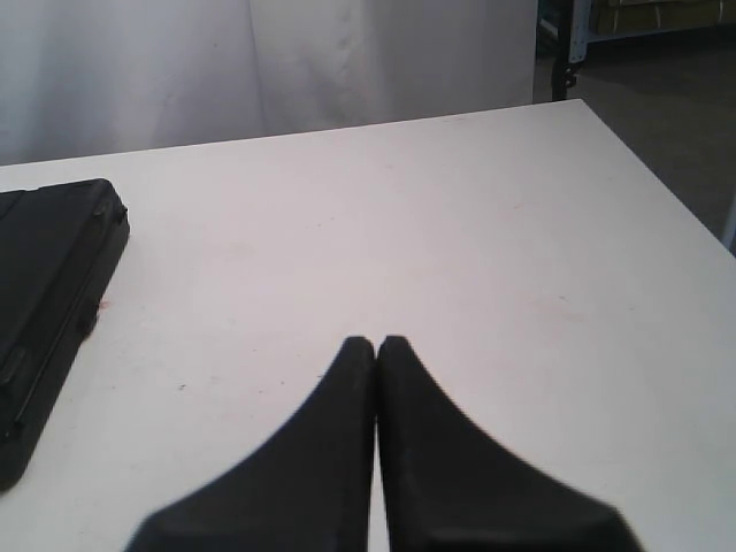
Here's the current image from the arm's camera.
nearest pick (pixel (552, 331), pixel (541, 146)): Pixel (552, 331).
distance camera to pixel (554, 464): 0.296 m.
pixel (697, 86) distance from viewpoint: 2.647 m.
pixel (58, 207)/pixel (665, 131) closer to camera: Pixel (58, 207).
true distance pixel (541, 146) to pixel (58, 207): 0.455 m.
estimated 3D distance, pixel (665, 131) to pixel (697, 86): 0.544 m.
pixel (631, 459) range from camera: 0.294 m.
